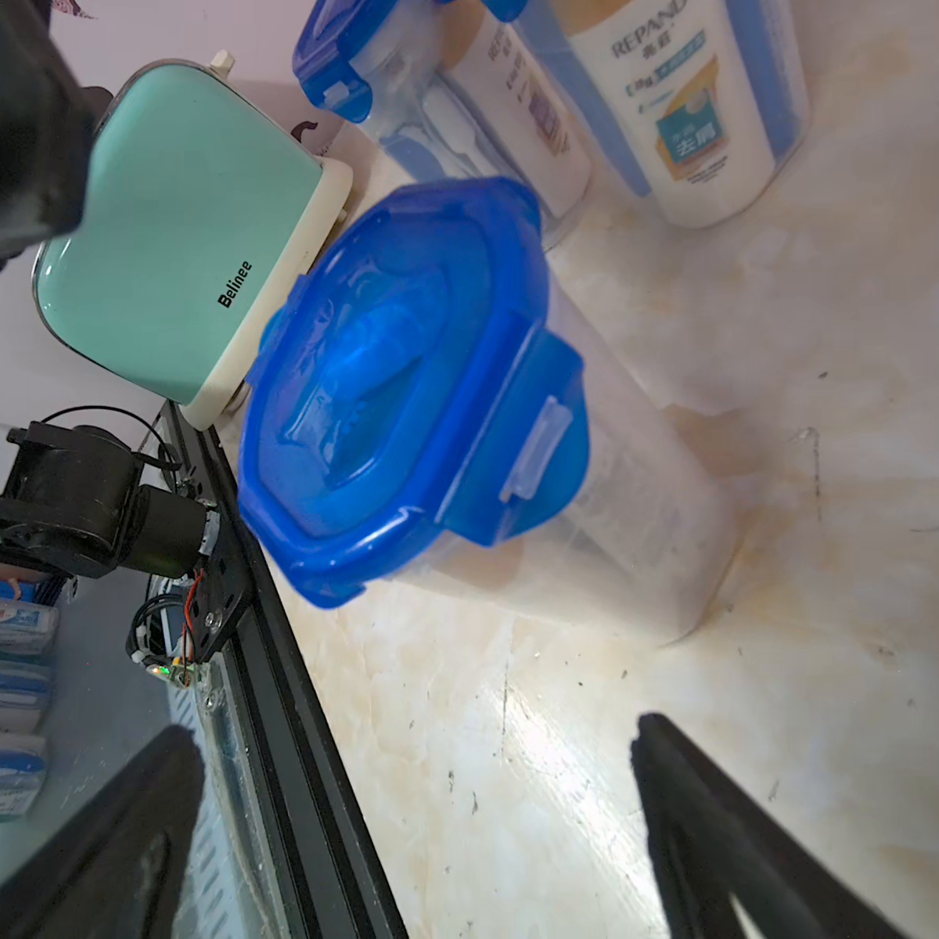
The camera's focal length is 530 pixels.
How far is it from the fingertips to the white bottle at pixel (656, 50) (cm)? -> Approx. 20.3 cm
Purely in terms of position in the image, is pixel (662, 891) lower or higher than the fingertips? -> Lower
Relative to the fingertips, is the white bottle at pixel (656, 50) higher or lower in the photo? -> Higher
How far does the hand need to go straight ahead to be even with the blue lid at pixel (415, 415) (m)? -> Approx. 0.025 m
